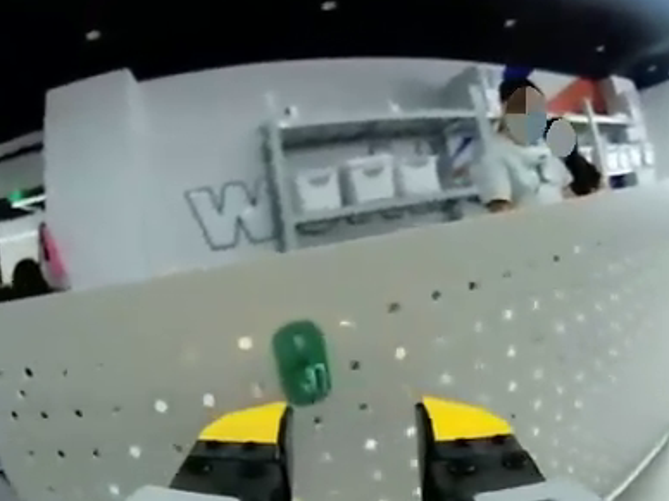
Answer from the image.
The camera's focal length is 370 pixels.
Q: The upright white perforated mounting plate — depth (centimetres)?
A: 22.3 cm
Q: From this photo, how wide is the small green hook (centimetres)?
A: 2.6 cm
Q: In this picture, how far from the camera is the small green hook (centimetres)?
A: 17.3 cm
